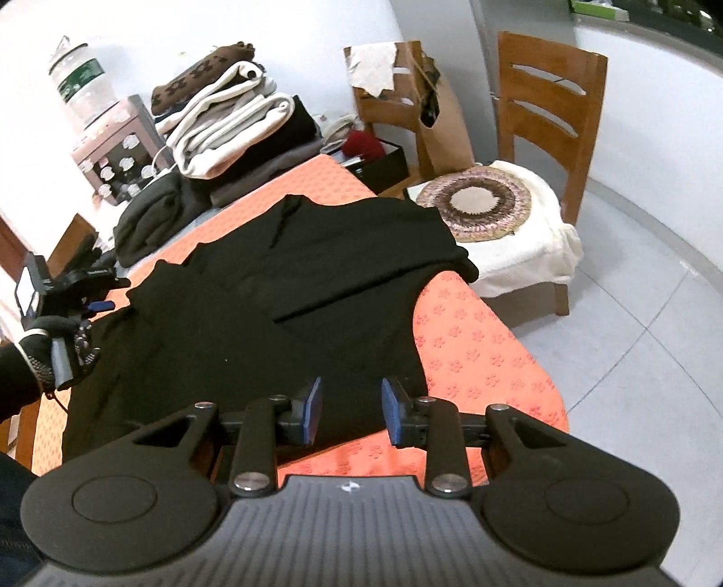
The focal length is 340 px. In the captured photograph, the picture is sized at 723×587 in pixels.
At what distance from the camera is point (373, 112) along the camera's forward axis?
1145mm

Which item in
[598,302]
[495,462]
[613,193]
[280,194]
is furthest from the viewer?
[613,193]

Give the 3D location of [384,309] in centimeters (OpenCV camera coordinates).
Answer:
(3.1, 0.7, 32.4)

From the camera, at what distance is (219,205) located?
624mm

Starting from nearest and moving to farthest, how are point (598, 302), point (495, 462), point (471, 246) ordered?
point (495, 462) → point (471, 246) → point (598, 302)

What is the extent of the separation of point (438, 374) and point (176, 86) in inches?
25.70

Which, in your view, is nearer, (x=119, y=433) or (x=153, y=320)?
(x=119, y=433)

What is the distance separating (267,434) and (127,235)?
71.1cm

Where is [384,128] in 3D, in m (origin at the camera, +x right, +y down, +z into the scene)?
(0.126, -0.693, 1.202)

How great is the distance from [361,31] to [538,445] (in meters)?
1.504

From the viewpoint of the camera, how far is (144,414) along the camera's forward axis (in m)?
0.338

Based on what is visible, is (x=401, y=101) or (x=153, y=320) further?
(x=401, y=101)

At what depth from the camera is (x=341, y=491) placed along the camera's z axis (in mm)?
53

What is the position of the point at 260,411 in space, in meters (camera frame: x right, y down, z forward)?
(-0.025, 0.029, 0.085)

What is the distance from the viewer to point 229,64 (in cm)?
47.8

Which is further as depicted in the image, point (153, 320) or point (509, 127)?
point (509, 127)

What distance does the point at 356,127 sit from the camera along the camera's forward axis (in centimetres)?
113.5

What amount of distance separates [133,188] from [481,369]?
1.149m

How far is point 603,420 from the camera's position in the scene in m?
0.768

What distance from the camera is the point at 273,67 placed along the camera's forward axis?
1.022 metres

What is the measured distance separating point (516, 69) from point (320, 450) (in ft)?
3.302

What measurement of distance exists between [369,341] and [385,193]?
2.822ft

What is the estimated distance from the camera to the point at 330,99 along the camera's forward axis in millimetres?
1196
